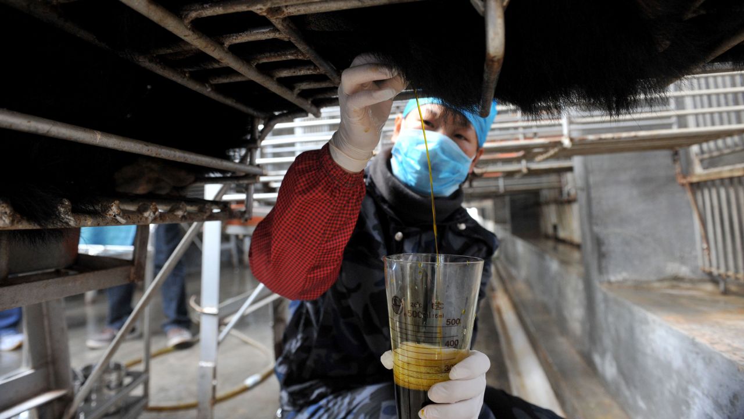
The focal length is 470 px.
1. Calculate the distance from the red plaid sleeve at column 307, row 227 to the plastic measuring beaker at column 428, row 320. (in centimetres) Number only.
28.0
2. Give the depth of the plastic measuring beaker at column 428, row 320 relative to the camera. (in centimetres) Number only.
46.7
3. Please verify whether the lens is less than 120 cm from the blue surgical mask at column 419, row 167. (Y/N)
Y.
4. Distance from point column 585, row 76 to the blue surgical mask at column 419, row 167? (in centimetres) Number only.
40.1
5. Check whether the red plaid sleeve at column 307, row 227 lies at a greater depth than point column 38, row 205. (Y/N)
Y.
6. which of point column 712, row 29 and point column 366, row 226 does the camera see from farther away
point column 366, row 226
